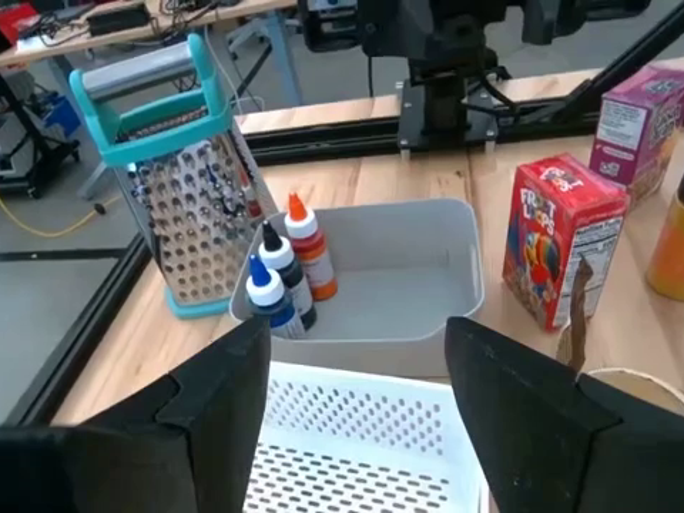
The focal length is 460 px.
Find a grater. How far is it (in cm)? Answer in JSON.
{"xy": [174, 150], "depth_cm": 38.4}
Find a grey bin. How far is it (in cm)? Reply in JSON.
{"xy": [405, 244], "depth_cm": 44.8}
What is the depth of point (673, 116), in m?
0.41
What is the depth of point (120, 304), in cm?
52.4
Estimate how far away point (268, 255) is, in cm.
37.9
